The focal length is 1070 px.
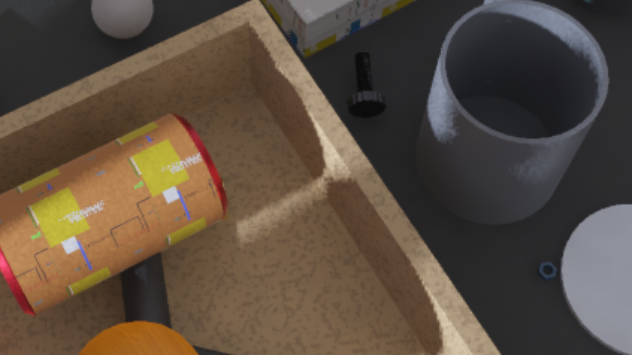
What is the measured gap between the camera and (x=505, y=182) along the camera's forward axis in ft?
1.98

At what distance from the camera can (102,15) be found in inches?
26.61

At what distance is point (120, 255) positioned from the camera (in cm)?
56.1

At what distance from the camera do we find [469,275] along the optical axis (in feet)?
2.11
